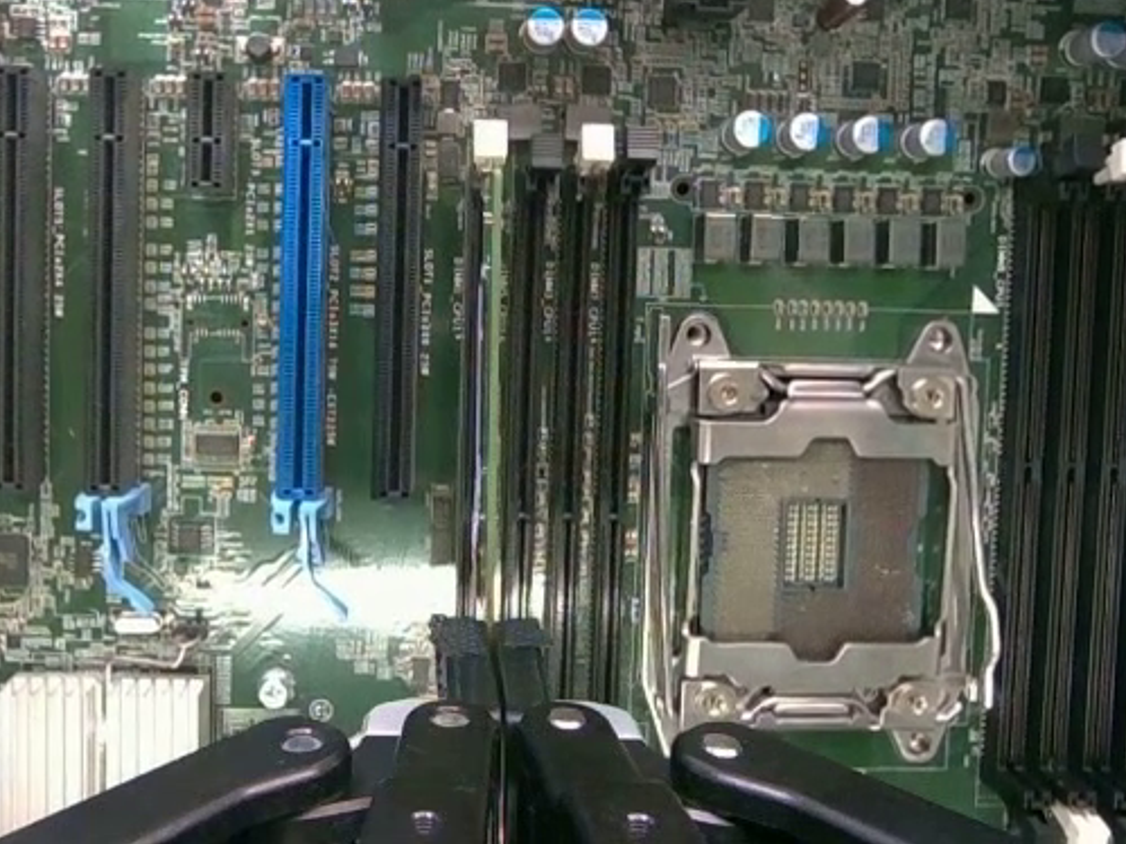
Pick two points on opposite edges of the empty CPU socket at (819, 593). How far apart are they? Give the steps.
Actual size ≈ 8.3 cm
Endpoints: (814, 726), (828, 363)
Size in pixels = √((828 - 814)² + (726 - 363)²) = 363 px
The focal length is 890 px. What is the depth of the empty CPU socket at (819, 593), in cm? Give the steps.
Distance from the camera = focal length · actual size / size in pixels = 890 · 8.3 / 363 = 20.3 cm
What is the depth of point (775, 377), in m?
0.20
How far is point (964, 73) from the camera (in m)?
0.20
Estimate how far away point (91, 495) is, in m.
0.19
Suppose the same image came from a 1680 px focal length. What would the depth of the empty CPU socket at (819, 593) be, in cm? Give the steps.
Distance from the camera = focal length · actual size / size in pixels = 1680 · 8.3 / 363 = 38.4 cm
